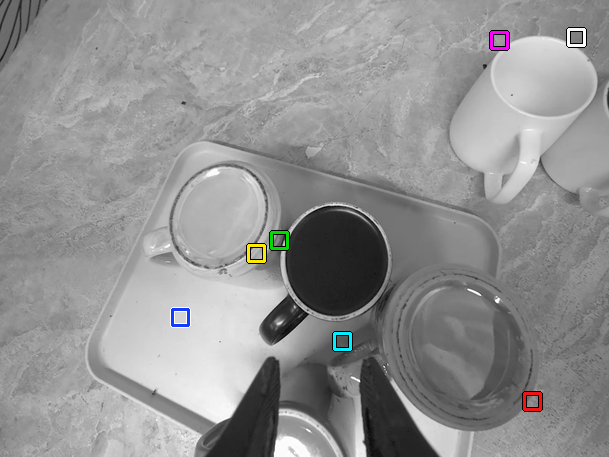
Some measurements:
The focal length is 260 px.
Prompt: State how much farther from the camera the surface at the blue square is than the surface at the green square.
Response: 0.094 meters.

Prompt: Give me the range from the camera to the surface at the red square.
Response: 0.224 meters.

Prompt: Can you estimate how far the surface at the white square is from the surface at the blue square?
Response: 0.590 meters.

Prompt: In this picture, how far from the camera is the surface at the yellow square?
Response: 0.178 meters.

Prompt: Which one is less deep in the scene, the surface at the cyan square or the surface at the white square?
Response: The surface at the cyan square.

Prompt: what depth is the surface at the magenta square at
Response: 0.335 meters.

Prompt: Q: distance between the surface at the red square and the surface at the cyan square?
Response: 0.175 meters.

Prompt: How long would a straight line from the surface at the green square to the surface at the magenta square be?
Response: 0.401 meters.

